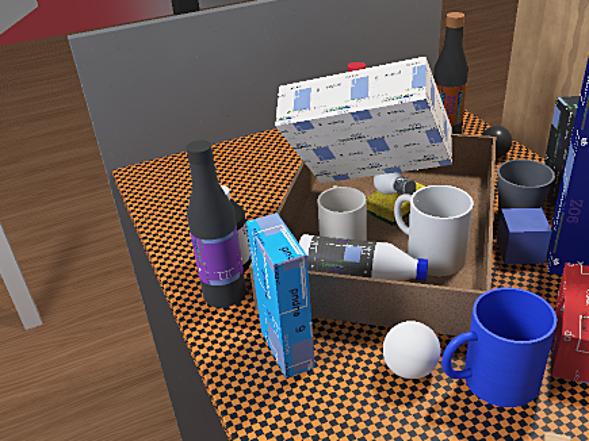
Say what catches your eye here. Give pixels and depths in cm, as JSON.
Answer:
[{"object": "bottle", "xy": [362, 259], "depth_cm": 84.8}, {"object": "mug", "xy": [500, 359], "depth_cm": 66.7}, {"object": "bulb", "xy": [394, 184], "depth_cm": 98.3}, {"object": "ball", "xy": [412, 349], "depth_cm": 70.8}]

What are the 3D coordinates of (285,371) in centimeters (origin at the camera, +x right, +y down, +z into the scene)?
(-1.1, 17.9, 75.7)

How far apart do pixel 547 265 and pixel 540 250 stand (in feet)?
0.086

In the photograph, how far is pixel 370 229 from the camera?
0.994 meters

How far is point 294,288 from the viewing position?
0.690 meters

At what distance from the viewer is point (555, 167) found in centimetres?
99.4

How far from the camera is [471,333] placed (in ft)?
2.231

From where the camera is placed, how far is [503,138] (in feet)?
3.659

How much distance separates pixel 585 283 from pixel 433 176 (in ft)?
1.290

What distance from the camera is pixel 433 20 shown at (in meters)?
1.327

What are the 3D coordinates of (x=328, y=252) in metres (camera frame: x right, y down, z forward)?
(0.046, 0.043, 0.861)

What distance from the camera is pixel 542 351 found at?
66.1 centimetres

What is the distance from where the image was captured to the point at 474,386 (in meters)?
0.717

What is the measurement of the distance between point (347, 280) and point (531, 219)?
0.297m

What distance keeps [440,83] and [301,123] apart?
0.372 metres
